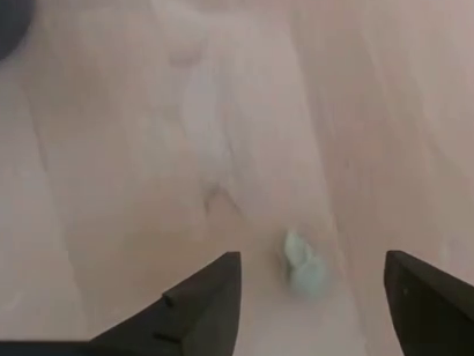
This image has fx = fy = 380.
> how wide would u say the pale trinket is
1.4 centimeters
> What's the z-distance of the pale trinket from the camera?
14.6 centimeters
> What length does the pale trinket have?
2.4 centimeters
